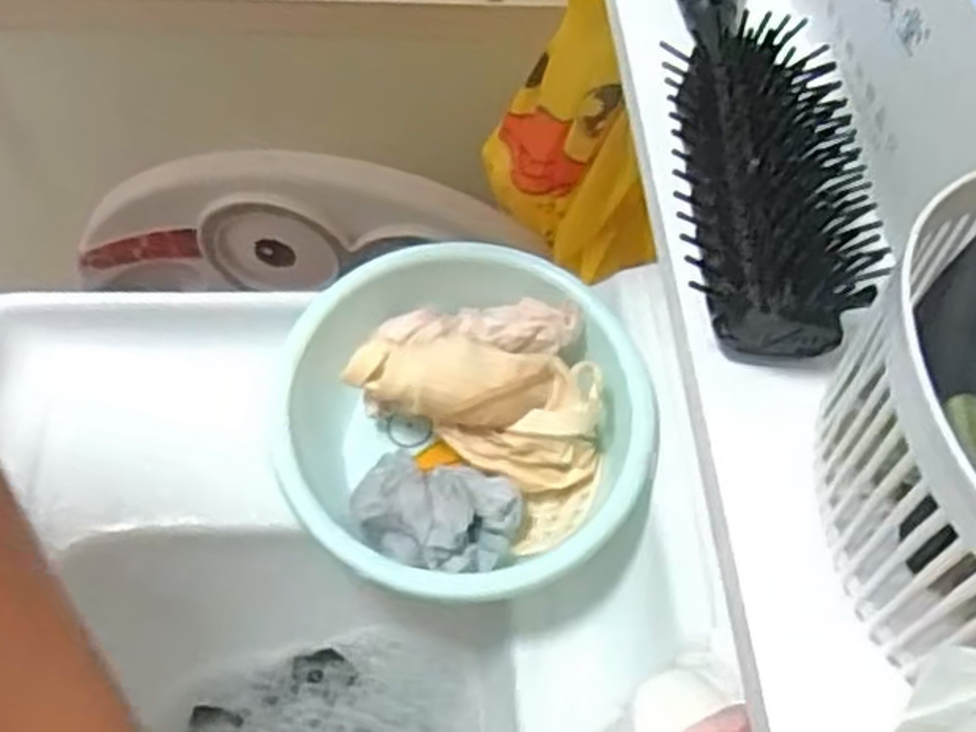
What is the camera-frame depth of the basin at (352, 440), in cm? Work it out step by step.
Edges: (270, 421), (657, 421)
Physical size parallel to the image plane ≈ 24.8 cm
Size in the image = 657 - 270 = 387 px
Focal length ≈ 980 px
Distance from the camera = focal length · physical size / size in the image = 980 · 24.8 / 387 = 62.8 cm
